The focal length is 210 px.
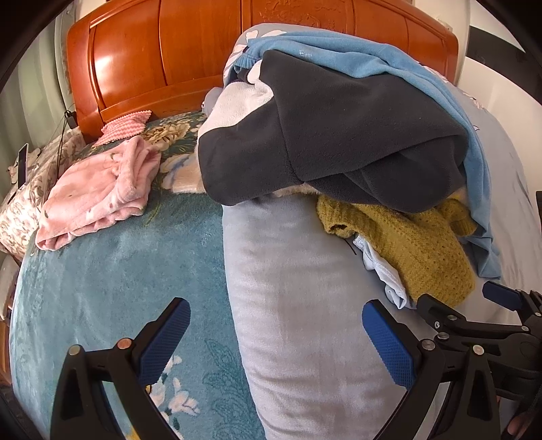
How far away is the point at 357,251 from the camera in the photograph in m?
0.216

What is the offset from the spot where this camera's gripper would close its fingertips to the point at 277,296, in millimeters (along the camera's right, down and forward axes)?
(3, 19, 53)

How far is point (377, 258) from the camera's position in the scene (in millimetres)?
196

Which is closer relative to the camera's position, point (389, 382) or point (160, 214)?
point (389, 382)

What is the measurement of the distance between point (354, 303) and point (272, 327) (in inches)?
3.16

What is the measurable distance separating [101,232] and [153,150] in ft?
0.617

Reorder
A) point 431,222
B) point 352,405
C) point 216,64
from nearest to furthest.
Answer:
point 352,405 < point 431,222 < point 216,64

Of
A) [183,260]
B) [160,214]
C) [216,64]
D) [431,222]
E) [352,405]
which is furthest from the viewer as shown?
[216,64]

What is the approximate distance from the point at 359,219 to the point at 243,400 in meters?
0.227

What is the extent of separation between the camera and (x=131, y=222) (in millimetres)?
298

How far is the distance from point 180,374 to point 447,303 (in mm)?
289

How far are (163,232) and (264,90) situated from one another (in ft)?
0.795

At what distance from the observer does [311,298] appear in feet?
0.597

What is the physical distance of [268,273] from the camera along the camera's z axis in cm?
19.5

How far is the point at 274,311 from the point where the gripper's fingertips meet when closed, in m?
0.056

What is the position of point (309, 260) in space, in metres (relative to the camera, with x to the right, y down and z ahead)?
(0.035, 0.022, 0.202)

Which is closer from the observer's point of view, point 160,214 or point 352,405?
point 352,405

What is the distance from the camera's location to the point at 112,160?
0.955 ft

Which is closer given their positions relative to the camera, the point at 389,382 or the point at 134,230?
the point at 389,382

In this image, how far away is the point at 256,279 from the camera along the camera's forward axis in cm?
19.4

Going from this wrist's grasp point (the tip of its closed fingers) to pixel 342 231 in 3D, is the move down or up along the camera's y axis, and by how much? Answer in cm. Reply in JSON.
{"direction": "up", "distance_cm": 4.1}

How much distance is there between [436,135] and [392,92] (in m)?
0.054

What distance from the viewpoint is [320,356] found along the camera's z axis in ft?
0.500

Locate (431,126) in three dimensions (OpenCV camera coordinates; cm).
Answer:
(13.5, -9.6, 12.2)

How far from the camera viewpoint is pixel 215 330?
0.209m

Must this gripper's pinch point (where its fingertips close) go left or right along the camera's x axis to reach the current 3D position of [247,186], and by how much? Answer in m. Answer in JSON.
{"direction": "left", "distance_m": 0.025}

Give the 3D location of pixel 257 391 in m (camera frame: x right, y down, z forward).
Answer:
(-0.015, 0.136, 0.147)
